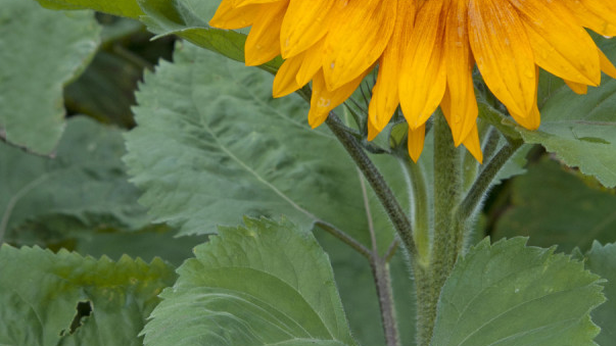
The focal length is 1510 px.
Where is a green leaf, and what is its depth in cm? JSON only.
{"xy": [236, 152], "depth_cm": 60.4}
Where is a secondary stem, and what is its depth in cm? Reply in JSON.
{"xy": [383, 291], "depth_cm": 58.0}
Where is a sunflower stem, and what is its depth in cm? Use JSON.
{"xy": [441, 234], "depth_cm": 52.7}
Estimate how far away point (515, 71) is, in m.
0.469
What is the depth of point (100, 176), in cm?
70.6
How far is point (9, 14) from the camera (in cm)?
70.4
